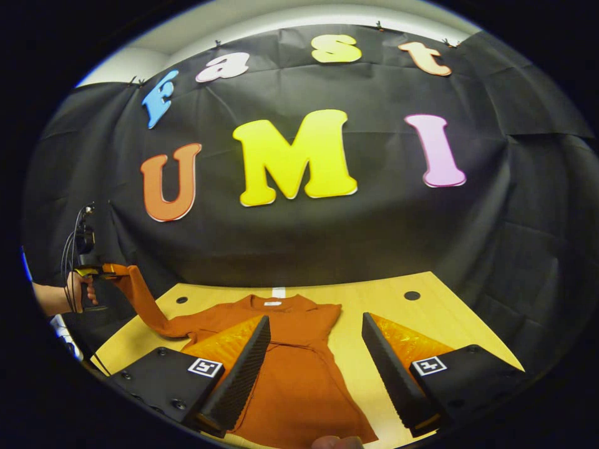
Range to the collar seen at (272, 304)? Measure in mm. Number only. 583
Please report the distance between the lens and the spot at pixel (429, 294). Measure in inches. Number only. 19.0
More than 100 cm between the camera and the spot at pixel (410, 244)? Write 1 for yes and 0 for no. 0
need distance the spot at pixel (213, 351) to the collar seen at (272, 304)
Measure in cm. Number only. 54.2
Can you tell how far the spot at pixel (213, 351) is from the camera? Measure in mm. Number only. 83
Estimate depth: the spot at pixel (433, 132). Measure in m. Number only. 0.478
